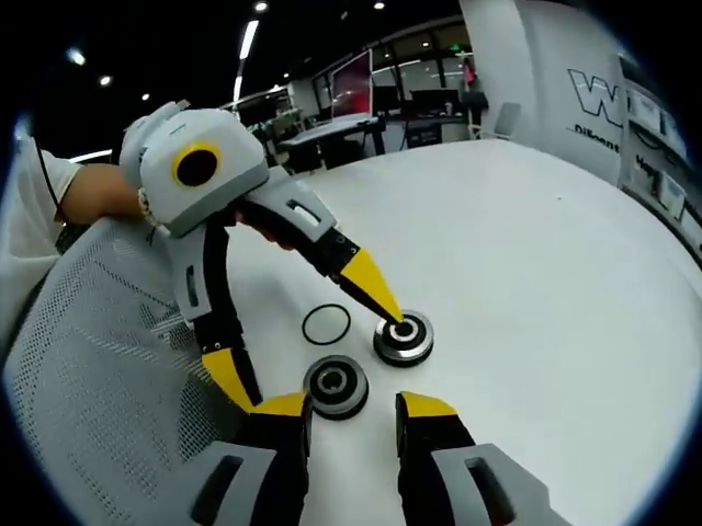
Q1. Which is farther from the spot the photo was taken from, the surface at x=260, y=262 or the surface at x=422, y=404?
A1. The surface at x=260, y=262 is deeper.

Q2. Judge whether the surface at x=437, y=217 lies more than 8 in away from the camera. (yes/no)
A2. yes

Q3. Where along the depth axis is the surface at x=529, y=198, counting from the camera? Report lengths in inches. A rough figure will do.
A3. Its depth is about 12 in.

Q4. Would you say the surface at x=215, y=180 lies more than 9 in from where the camera is? (yes/no)
A4. no

Q5. Seen from the camera, which is farther off, the surface at x=412, y=301 or the surface at x=375, y=237?
A5. The surface at x=375, y=237.

Q6. What's the 3D distance the surface at x=375, y=237 to the surface at x=529, y=198? Report lengths in inches. A rough figure will do.
A6. approx 12 in

